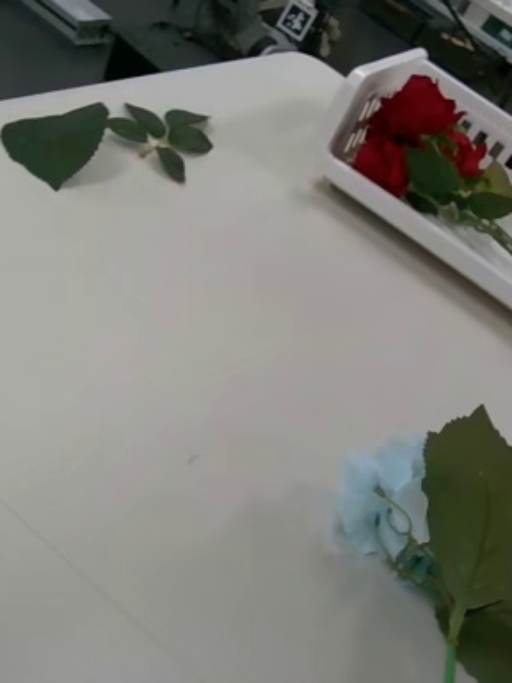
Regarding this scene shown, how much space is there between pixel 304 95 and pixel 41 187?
0.500 meters

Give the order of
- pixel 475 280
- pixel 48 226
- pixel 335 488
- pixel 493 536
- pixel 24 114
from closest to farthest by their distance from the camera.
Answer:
pixel 493 536 < pixel 335 488 < pixel 48 226 < pixel 24 114 < pixel 475 280

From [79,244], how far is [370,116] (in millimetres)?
415

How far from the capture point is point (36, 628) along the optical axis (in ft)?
1.010

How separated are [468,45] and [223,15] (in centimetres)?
322.7

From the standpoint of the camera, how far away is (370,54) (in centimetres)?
423.2

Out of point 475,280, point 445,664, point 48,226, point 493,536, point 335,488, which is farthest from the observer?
point 475,280

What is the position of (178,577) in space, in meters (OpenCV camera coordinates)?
(-0.039, 0.120, 0.355)

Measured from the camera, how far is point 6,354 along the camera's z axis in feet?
1.339

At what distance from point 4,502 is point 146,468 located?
3.18 inches

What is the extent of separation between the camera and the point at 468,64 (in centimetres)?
477.3

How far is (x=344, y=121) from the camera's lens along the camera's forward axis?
72.8 cm

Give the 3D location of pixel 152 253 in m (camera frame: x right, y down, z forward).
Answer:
(-0.080, -0.068, 0.539)

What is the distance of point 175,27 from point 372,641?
2.605 meters

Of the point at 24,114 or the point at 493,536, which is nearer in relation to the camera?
the point at 493,536

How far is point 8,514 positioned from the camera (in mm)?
340

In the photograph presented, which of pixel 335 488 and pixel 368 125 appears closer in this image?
pixel 335 488

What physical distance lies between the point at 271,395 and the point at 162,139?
1.041 feet

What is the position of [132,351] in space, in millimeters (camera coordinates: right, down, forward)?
(-80, 6, 455)

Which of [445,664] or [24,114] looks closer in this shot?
[445,664]

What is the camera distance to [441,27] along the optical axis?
4.858 m

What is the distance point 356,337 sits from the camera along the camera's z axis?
0.578 m

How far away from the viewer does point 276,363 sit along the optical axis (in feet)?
1.670
